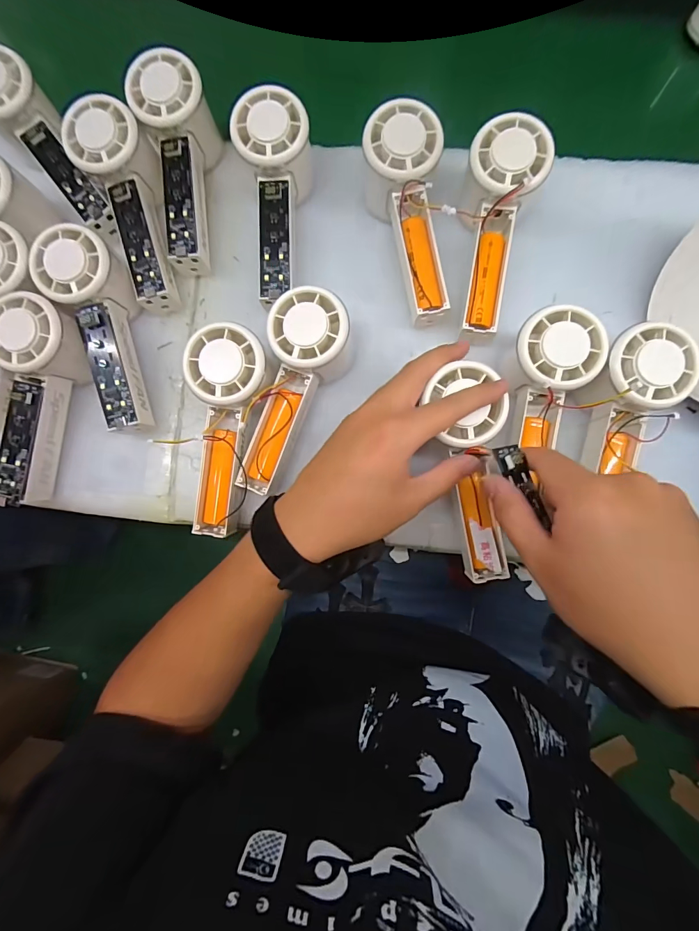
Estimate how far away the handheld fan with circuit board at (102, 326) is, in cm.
31.1
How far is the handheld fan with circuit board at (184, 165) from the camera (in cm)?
32.0
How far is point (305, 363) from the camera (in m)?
0.281
